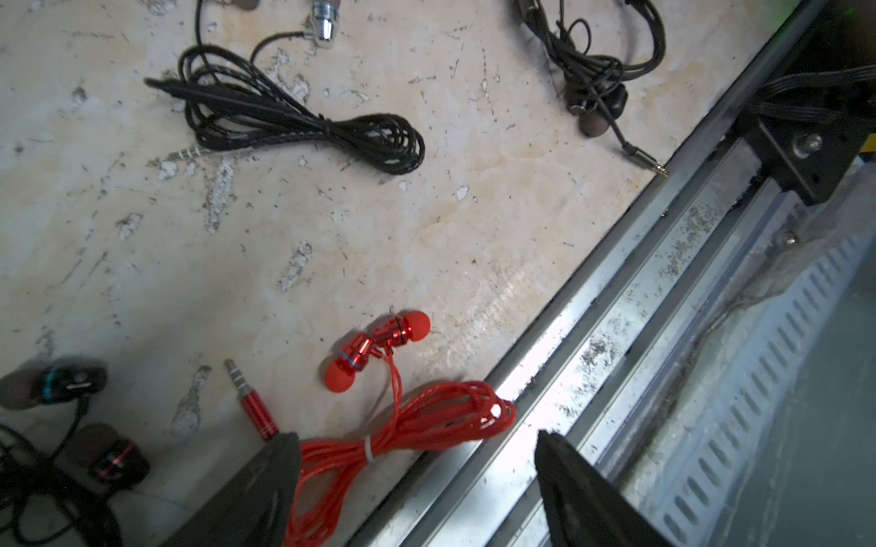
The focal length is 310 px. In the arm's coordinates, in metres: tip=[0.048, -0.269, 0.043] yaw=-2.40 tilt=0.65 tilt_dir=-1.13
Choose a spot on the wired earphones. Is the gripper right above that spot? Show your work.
Wired earphones: at (444, 415)
Spot straight below the gripper: (408, 420)
Gap right in the picture ≈ 0.015 m
Gap up in the picture ≈ 0.001 m
Picture right, in the arm's axes = (cos(yaw), sin(yaw)) = (cos(-2.40), sin(-2.40)) = (-0.737, -0.675)
Picture up, in the arm's axes = (-sin(yaw), cos(yaw)) = (0.675, -0.737)
Move = gap right * picture right + gap up * picture up = 0.015 * (-0.737, -0.675) + 0.001 * (0.675, -0.737) = (-0.010, -0.011) m
New position = tip + move = (0.048, -0.269) + (-0.010, -0.011) = (0.038, -0.280) m
Length of the move = sqrt((-0.010)^2 + (-0.011)^2) = 0.015 m
Lined up (within 0.02 m)? 0.015 < 0.02, so yes
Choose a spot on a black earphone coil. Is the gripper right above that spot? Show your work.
Black earphone coil: at (294, 122)
Spot straight below the gripper: (408, 420)
Gap right in the picture ≈ -0.047 m
Gap up in the picture ≈ 0.108 m
Picture right, in the arm's axes = (cos(yaw), sin(yaw)) = (cos(-2.40), sin(-2.40)) = (-0.737, -0.675)
Picture up, in the arm's axes = (-sin(yaw), cos(yaw)) = (0.675, -0.737)
Move = gap right * picture right + gap up * picture up = -0.047 * (-0.737, -0.675) + 0.108 * (0.675, -0.737) = (0.108, -0.048) m
New position = tip + move = (0.048, -0.269) + (0.108, -0.048) = (0.156, -0.317) m
Length of the move = sqrt(0.108^2 + (-0.048)^2) = 0.118 m
Lined up (within 0.02 m)? 0.118 >= 0.02, so no
